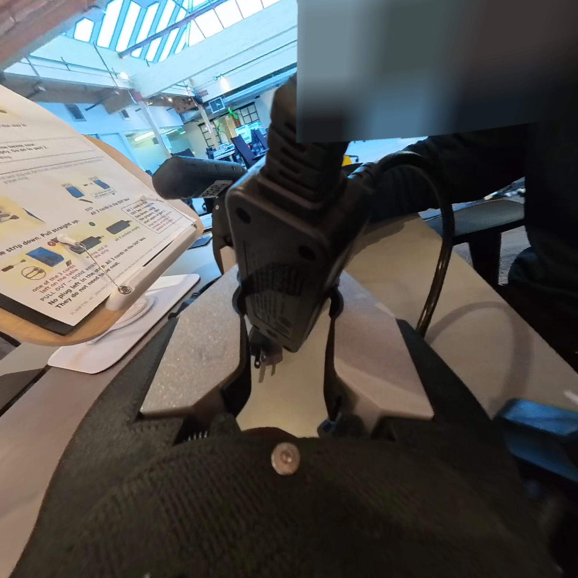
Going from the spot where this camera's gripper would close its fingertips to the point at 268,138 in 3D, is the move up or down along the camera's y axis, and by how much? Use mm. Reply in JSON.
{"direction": "up", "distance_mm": 24}

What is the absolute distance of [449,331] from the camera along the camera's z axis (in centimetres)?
21.1

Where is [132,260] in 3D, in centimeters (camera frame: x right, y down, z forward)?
(-20.0, -3.7, 31.0)

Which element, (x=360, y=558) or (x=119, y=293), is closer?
(x=360, y=558)

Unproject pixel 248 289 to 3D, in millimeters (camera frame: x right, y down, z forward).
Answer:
(-19, 0, 113)

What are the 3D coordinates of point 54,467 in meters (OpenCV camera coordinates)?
(-0.213, 0.162, 0.220)

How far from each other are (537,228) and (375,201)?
20.1 cm

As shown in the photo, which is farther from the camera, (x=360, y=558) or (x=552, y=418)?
(x=552, y=418)

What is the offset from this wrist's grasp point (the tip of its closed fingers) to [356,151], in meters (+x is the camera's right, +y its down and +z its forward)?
(0.926, -1.875, 3.182)

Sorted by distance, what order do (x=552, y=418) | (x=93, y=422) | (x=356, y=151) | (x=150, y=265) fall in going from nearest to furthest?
(x=93, y=422) → (x=552, y=418) → (x=150, y=265) → (x=356, y=151)

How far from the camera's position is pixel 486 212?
447 millimetres

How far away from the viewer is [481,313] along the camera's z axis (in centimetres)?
21.4

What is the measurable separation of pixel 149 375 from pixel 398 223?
416 mm

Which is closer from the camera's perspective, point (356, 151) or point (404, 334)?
point (404, 334)

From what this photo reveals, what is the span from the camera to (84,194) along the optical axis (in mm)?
325

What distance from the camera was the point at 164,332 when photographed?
0.086 m

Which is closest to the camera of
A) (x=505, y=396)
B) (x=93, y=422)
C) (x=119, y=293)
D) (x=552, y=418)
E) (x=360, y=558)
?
(x=360, y=558)

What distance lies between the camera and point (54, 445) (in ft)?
0.789

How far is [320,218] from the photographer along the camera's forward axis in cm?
6.8

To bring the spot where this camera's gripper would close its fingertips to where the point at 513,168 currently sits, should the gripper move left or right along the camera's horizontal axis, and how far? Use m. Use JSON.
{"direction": "right", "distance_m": 0.311}

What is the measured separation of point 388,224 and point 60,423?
1.667 feet

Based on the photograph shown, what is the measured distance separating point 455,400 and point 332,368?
3.3cm

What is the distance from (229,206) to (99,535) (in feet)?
0.252

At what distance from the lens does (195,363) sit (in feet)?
0.245

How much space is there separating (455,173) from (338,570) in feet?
1.477

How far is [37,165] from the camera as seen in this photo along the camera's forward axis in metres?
0.305

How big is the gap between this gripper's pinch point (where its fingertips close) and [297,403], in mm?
119
